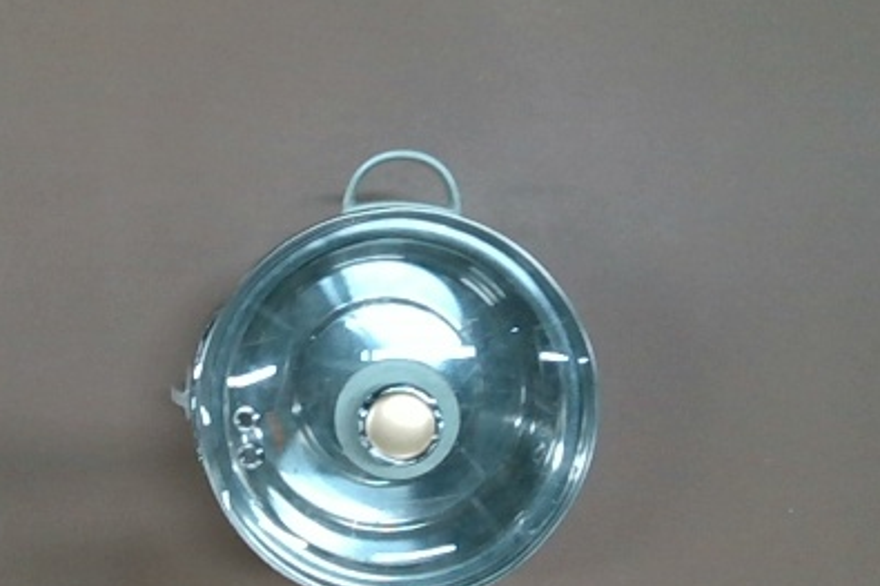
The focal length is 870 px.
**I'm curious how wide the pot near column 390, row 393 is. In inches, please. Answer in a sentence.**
Measured across, the pot near column 390, row 393 comes to 9.9 inches.

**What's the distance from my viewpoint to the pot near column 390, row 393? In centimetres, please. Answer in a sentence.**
The pot near column 390, row 393 appears at a camera distance of 47.8 centimetres.

